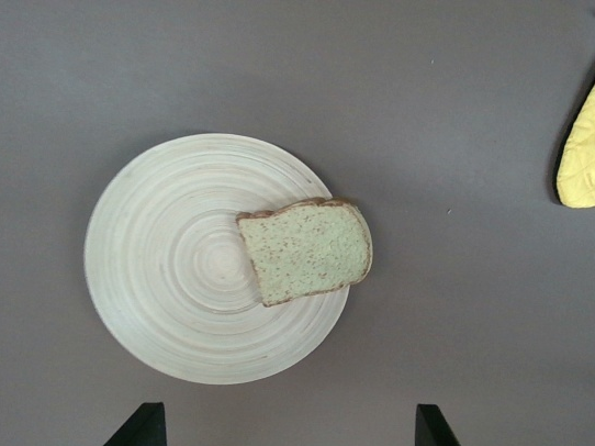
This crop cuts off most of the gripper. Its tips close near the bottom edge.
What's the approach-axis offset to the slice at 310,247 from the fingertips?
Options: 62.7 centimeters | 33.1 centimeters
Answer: 33.1 centimeters
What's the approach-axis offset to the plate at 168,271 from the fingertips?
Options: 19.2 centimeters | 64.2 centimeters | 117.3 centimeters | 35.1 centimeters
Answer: 35.1 centimeters
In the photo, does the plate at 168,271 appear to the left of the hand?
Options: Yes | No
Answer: Yes
